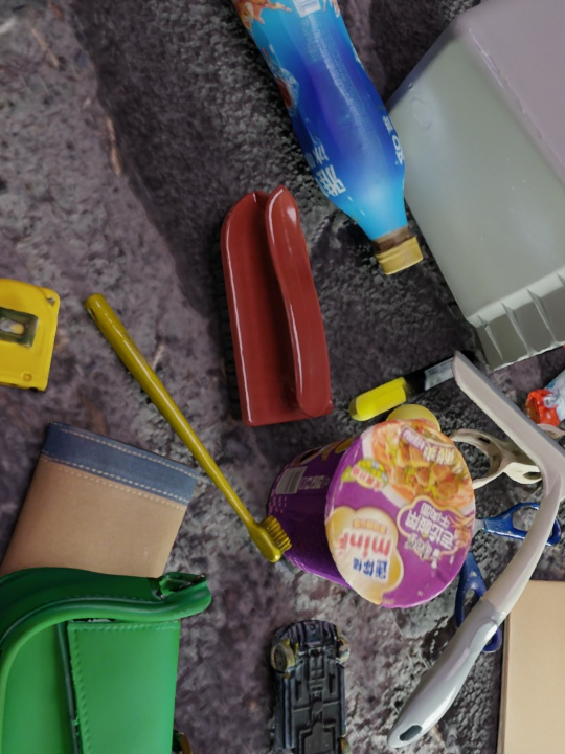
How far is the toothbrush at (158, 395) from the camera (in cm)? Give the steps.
Edge pixels: (92, 295), (281, 555)
Actual size parallel to the image plane: about 19.1 cm
Apparent size = sqrt((281 - 92)^2 + (555 - 295)^2) = 321 px
Focal length: about 960 px
Depth = focal length * actual size / apparent size = 960 * 19.1 / 321 = 57.1 cm
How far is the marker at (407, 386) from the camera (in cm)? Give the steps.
Edge pixels: (349, 415), (452, 367)
Actual size parallel to the image plane: about 8.3 cm
Apparent size = sqrt((452 - 349)^2 + (415 - 367)^2) = 114 px
Depth = focal length * actual size / apparent size = 960 * 8.3 / 114 = 69.9 cm
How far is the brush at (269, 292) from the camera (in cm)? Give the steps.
Edge pixels: (258, 191), (287, 422)
Actual size parallel to the image plane: about 14.5 cm
Apparent size = sqrt((287 - 258)^2 + (422 - 191)^2) = 233 px
Depth = focal length * actual size / apparent size = 960 * 14.5 / 233 = 59.7 cm
